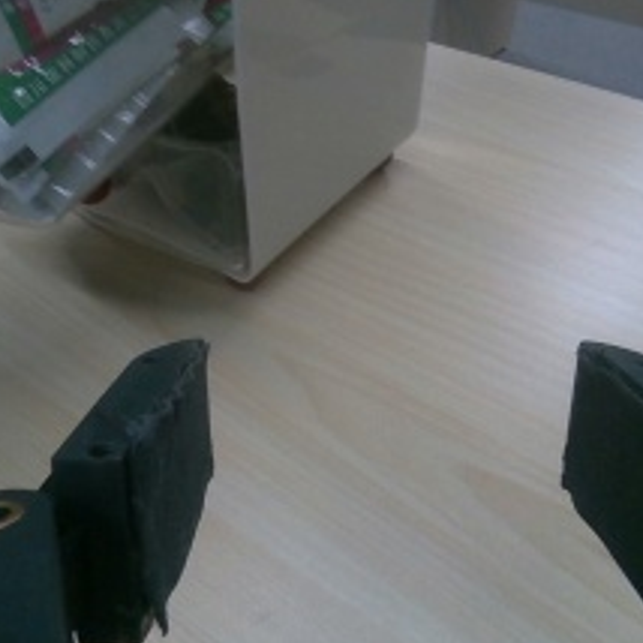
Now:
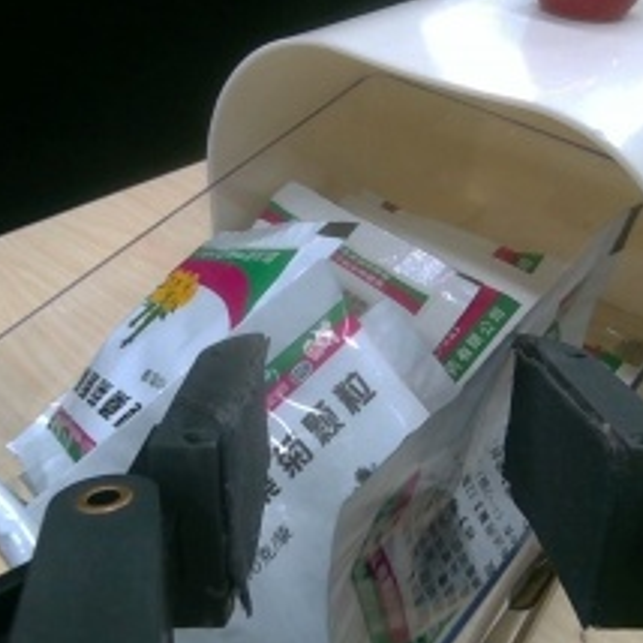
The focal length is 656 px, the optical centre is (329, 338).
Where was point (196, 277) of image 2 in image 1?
out of view
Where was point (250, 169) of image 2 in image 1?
out of view
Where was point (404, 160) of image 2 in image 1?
out of view
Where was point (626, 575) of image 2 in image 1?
on the gripper
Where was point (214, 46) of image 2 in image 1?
out of view
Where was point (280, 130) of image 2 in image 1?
out of view
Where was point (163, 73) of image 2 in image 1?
out of view
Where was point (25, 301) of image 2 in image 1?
out of view
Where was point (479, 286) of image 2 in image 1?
out of view
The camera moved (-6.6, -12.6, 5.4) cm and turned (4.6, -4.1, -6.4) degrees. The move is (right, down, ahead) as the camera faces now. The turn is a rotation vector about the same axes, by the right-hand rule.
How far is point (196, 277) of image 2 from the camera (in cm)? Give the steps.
Match in image 1: out of view, so can't triangulate
Estimated depth ≈ 16.3 cm
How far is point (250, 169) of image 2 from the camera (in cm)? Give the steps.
Match in image 1: out of view, so can't triangulate
Estimated depth ≈ 18.9 cm
